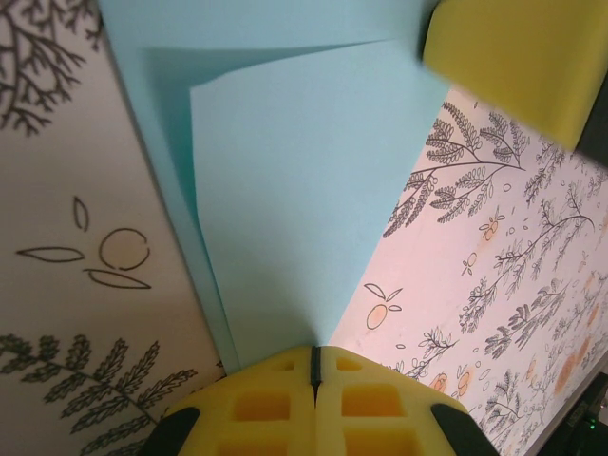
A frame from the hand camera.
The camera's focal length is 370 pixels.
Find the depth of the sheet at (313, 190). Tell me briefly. The sheet at (313, 190) is at a depth of 8.0 centimeters.
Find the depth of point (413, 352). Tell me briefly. Point (413, 352) is at a depth of 12.9 centimeters.
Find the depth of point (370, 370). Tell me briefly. Point (370, 370) is at a depth of 7.6 centimeters.
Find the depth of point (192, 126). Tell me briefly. Point (192, 126) is at a depth of 6.0 centimeters.
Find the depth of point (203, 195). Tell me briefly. Point (203, 195) is at a depth of 6.5 centimeters.
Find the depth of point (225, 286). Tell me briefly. Point (225, 286) is at a depth of 7.3 centimeters.
